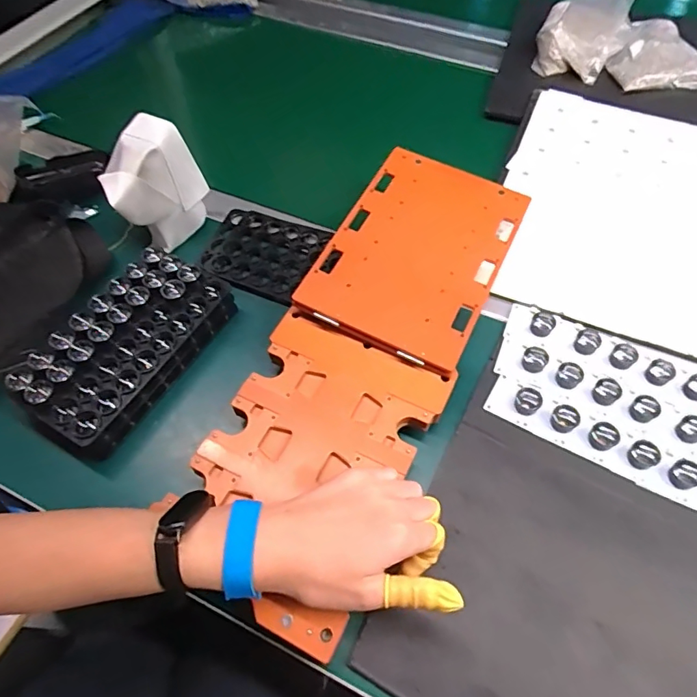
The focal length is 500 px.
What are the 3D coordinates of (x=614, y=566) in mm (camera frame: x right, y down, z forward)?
(206, 169, 388)

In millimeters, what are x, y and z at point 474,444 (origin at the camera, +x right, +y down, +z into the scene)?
(110, 84, 437)

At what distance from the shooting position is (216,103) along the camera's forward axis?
1016 mm

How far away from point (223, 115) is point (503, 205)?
0.753 m

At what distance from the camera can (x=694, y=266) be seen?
22.29 inches

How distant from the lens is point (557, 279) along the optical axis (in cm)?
55.2

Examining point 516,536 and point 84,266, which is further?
point 84,266

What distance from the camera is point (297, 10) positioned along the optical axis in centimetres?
83.5

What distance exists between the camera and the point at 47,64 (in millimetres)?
753

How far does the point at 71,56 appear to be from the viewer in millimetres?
735

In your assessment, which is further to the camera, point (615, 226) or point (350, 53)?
point (350, 53)

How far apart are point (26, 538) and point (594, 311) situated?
1.822 ft

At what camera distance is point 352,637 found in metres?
0.364

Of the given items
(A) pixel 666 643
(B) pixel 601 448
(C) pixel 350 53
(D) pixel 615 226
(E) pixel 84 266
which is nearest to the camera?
(A) pixel 666 643

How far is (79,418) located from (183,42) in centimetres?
74.8

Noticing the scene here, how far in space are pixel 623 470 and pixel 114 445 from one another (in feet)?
1.444

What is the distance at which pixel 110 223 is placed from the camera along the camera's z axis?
61.7 centimetres

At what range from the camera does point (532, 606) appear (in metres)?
0.377

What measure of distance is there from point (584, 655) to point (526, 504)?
0.109m

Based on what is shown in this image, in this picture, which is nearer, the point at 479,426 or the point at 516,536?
the point at 516,536

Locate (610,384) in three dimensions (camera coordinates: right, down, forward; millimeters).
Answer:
(235, 32, 449)

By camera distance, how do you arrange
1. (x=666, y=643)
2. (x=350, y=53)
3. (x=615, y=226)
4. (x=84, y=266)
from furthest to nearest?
(x=350, y=53) > (x=615, y=226) > (x=84, y=266) > (x=666, y=643)

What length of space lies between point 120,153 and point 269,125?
0.639 metres
